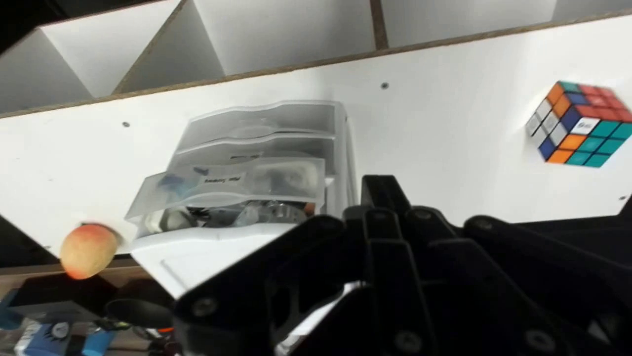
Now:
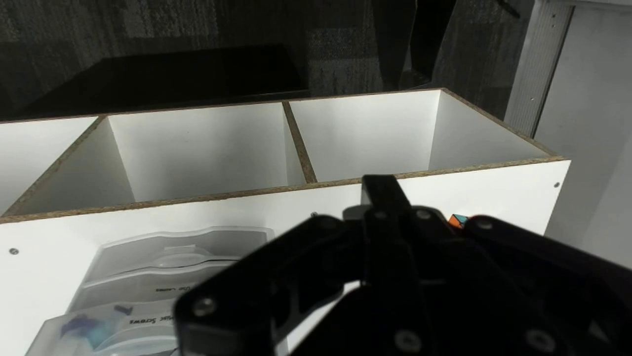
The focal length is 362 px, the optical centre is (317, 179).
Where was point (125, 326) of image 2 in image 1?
[201, 183]
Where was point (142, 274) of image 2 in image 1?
[220, 143]
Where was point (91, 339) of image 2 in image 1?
[178, 192]
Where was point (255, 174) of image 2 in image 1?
[338, 49]
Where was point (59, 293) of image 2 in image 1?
[168, 160]
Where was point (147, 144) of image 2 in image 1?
[230, 22]
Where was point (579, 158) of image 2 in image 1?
out of view
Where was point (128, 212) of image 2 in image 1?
[206, 88]
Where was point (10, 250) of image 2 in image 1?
[123, 123]
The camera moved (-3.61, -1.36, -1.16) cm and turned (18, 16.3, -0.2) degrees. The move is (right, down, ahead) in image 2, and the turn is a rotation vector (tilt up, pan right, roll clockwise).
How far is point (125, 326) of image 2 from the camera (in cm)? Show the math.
Match in image 1: (201, 183)
Lens distortion: small
Without the rotation = (201, 183) rotated by (-18, -16.3, 0.2) degrees = (59, 311)
Shift in x = 59 - 125 = -66 px
Pixels from centre = 59 - 317 = -258 px
Depth = (focal length · move right - pixels from centre · move ahead) / shift = (362 · (-3.61) - (-258) · (-1.16)) / (-66) = (-1306.82 - 299.28) / (-66) = -1606.1 / (-66) = 24.3 cm
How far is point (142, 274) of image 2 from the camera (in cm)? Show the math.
Match in image 1: (220, 143)
Lens distortion: small
Without the rotation = (220, 143) rotated by (-18, -16.3, 0.2) degrees = (93, 261)
Shift in x = 93 - 142 = -49 px
Pixels from centre = 93 - 317 = -224 px
Depth = (focal length · move right - pixels from centre · move ahead) / shift = (362 · (-3.61) - (-224) · (-1.16)) / (-49) = (-1306.82 - 259.84) / (-49) = -1566.66 / (-49) = 32.0 cm
